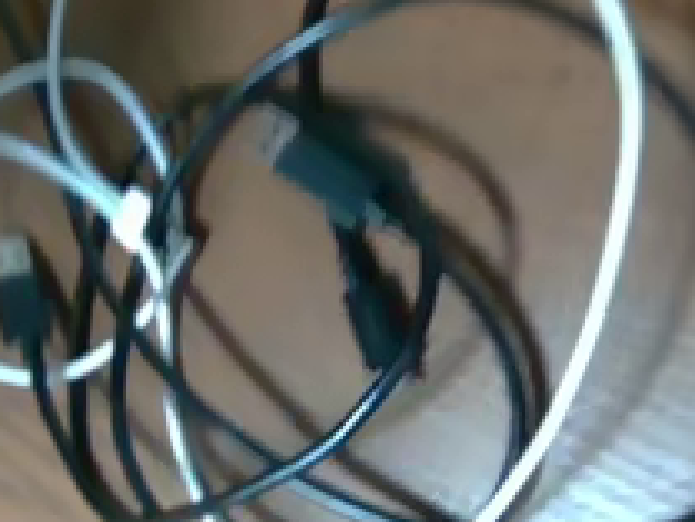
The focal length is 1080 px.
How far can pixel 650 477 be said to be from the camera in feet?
0.735

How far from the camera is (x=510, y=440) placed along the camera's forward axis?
0.791 ft

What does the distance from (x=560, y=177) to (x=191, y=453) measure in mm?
127

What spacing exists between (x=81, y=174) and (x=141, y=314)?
0.149 ft

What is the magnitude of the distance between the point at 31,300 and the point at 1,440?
1.89 inches

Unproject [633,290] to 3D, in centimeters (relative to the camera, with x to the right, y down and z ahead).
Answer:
(6.1, 0.6, 22.7)

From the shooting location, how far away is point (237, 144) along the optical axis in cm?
28.8

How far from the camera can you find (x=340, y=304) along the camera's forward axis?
26.8 centimetres

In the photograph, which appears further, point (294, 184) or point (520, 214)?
point (294, 184)

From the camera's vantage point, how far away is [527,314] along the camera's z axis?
0.790 ft

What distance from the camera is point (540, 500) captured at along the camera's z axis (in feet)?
0.781

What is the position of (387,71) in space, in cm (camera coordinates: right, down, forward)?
(1.0, -4.6, 26.3)

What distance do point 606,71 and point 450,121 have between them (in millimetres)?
39

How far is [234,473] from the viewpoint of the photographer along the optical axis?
11.23 inches

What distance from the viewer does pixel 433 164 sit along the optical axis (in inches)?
10.05

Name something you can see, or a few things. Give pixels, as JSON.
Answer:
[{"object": "white cable", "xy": [623, 174]}]
